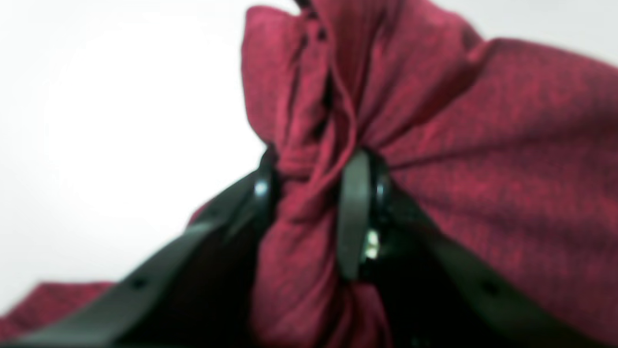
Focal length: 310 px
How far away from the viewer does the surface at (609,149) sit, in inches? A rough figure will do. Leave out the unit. 4
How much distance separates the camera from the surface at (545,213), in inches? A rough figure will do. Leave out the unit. 4
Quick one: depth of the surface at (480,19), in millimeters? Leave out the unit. 146
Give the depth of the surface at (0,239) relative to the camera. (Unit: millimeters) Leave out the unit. 108
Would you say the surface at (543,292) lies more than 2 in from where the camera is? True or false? True
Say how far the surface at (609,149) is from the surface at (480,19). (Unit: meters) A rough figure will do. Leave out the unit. 0.08
